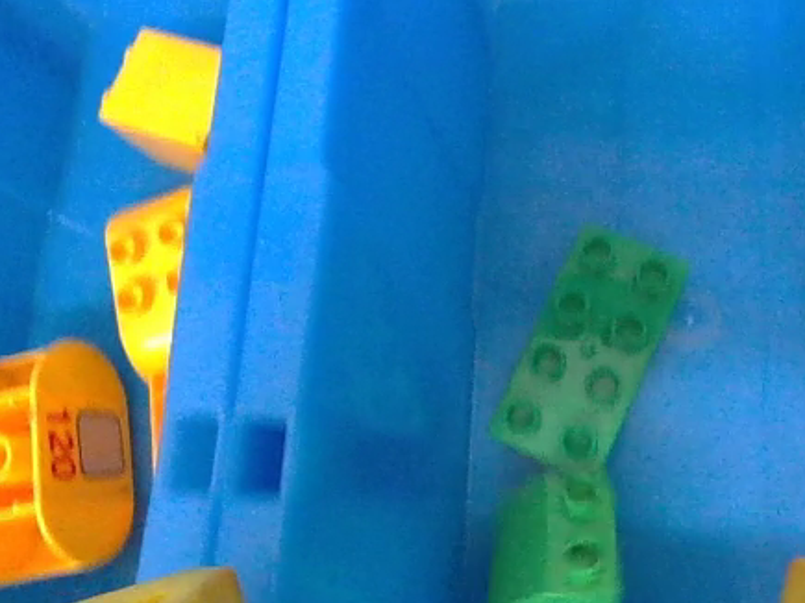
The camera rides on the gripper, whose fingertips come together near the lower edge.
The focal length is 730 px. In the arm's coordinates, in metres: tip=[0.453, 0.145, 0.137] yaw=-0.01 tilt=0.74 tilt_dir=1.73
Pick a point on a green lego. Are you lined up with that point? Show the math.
Green lego: pixel (604, 320)
Spot straight below the gripper: (566, 572)
Gap right in the picture ≈ 0.012 m
Gap up in the picture ≈ 0.064 m
Picture right, in the arm's axes = (cos(yaw), sin(yaw)) = (cos(-0.01), sin(-0.01)) = (1.000, -0.010)
Picture up, in the arm's axes = (-sin(yaw), cos(yaw)) = (0.010, 1.000)
Move = gap right * picture right + gap up * picture up = 0.012 * (1.000, -0.010) + 0.064 * (0.010, 1.000) = (0.013, 0.064) m
Goal = tip + move = (0.453, 0.145) + (0.013, 0.064) = (0.466, 0.209) m
Length of the move = sqrt(0.013^2 + 0.064^2) = 0.065 m
Lined up (within 0.02 m)? 0.065 >= 0.02, so no
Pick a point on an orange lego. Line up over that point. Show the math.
Orange lego: pixel (28, 428)
Spot straight below the gripper: (566, 572)
Gap right in the picture ≈ -0.141 m
Gap up in the picture ≈ 0.040 m
Picture right, in the arm's axes = (cos(yaw), sin(yaw)) = (cos(-0.01), sin(-0.01)) = (1.000, -0.010)
Picture up, in the arm's axes = (-sin(yaw), cos(yaw)) = (0.010, 1.000)
Move = gap right * picture right + gap up * picture up = -0.141 * (1.000, -0.010) + 0.040 * (0.010, 1.000) = (-0.141, 0.041) m
Goal = tip + move = (0.453, 0.145) + (-0.141, 0.041) = (0.312, 0.186) m
Length of the move = sqrt((-0.141)^2 + 0.041^2) = 0.147 m
Lined up before moving (within 0.02 m)? 0.147 >= 0.02, so no
